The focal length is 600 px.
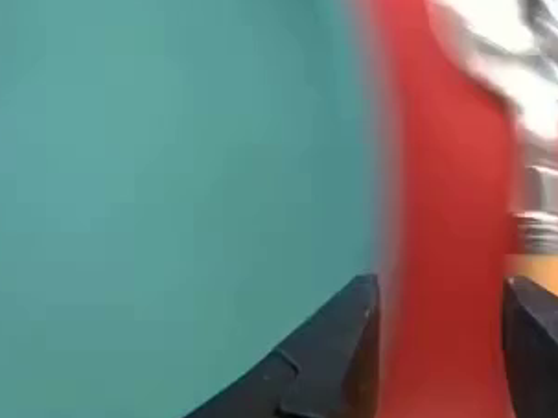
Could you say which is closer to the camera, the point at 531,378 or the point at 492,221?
the point at 531,378

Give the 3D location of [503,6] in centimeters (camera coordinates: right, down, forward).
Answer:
(5.6, -5.1, 14.3)

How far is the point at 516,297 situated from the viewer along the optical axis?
3.63 inches

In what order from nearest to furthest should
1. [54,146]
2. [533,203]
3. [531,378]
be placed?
1. [531,378]
2. [533,203]
3. [54,146]

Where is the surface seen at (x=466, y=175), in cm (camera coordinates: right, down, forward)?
(4.9, -0.9, 15.1)

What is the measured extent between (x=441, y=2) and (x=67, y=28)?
0.119 m

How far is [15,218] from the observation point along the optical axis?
0.692 feet

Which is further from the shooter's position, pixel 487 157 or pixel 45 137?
pixel 45 137

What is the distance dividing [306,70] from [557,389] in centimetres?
11.3

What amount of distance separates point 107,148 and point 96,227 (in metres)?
0.024

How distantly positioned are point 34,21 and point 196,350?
118mm

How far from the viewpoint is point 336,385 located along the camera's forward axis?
66mm

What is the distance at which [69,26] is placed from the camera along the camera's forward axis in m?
0.203

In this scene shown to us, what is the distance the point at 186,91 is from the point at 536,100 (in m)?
0.099

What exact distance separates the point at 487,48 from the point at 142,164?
10.5 centimetres

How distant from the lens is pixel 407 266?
157mm

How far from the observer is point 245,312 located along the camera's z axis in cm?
17.2

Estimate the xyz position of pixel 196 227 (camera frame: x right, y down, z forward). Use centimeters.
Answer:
(-2.3, 0.5, 18.1)

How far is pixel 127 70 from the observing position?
19.2 cm

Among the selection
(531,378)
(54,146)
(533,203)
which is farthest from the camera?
(54,146)

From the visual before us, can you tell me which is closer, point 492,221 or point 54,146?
point 492,221

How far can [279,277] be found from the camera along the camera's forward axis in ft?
0.549

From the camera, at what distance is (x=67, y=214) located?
0.202 metres
